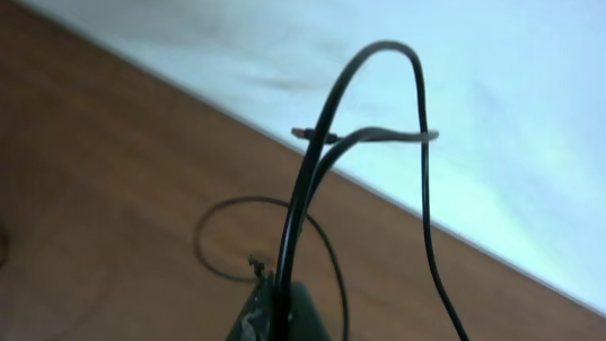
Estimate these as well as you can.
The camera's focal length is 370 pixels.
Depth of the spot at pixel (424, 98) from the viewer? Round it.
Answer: 28 cm from the camera.
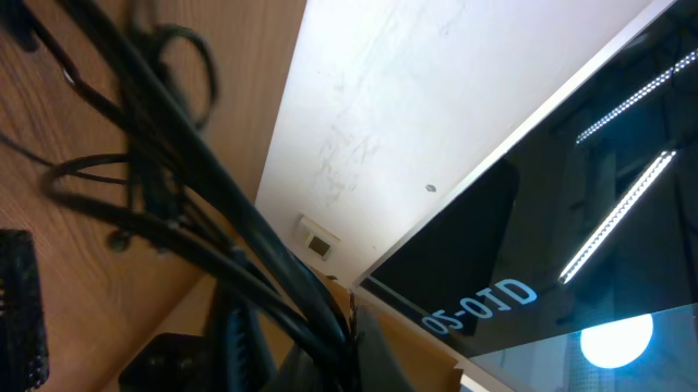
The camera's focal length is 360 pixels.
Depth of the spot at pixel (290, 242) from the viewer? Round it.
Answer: 104 cm from the camera.
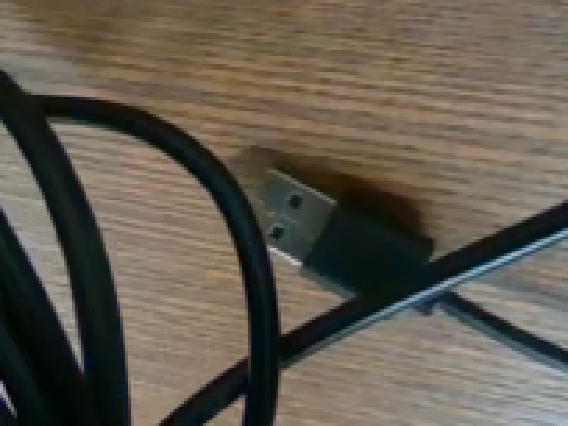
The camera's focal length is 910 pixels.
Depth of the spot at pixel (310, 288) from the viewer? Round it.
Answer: 17 cm from the camera.
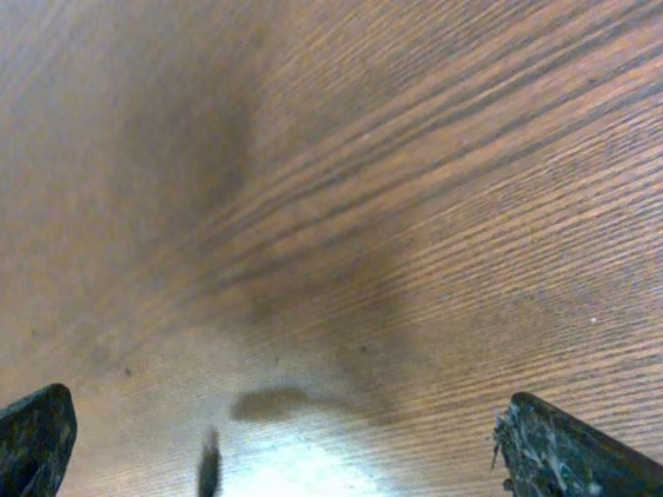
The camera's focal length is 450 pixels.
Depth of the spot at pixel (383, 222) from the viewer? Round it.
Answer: 17 cm from the camera.
